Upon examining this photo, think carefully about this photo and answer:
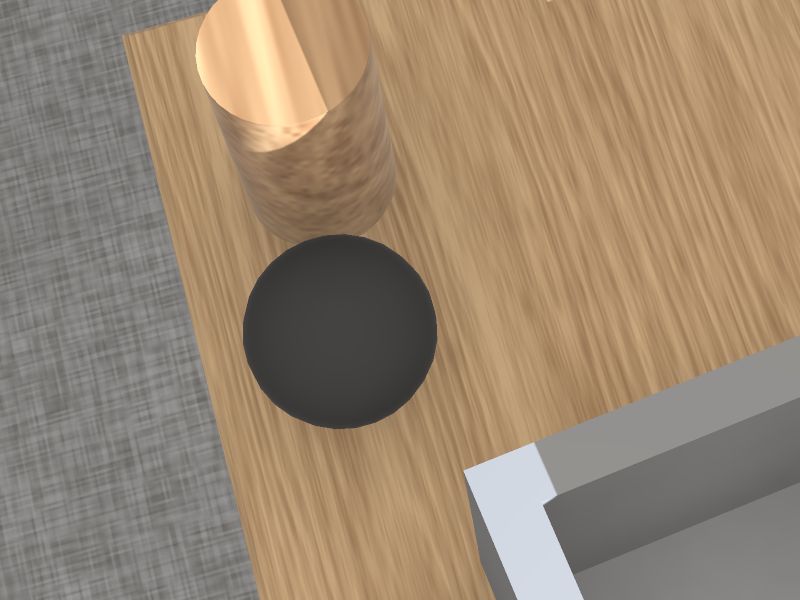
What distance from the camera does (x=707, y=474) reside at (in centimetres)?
36.6

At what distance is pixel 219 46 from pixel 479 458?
109mm

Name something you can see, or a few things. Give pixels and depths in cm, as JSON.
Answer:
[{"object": "ball", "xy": [340, 331], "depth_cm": 38.6}]

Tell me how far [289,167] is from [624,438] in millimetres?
102

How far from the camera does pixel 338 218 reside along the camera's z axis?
1.395ft

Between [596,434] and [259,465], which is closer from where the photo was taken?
[596,434]

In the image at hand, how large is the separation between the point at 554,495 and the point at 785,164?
137 mm

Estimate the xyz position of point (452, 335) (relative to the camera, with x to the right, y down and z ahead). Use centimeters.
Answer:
(1.2, 0.8, 42.8)

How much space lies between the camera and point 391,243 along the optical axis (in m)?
0.437

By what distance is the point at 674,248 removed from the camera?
0.431 metres

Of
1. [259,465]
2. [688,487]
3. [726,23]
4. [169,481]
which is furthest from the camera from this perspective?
[169,481]

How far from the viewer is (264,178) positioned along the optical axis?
0.406 metres

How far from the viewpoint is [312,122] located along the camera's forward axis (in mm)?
379

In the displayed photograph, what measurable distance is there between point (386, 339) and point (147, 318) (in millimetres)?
931

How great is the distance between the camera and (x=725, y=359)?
420mm

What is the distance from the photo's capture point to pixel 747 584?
15.70 inches

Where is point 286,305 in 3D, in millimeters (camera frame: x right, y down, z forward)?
(-24, 1, 390)

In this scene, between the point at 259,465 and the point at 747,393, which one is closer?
the point at 747,393
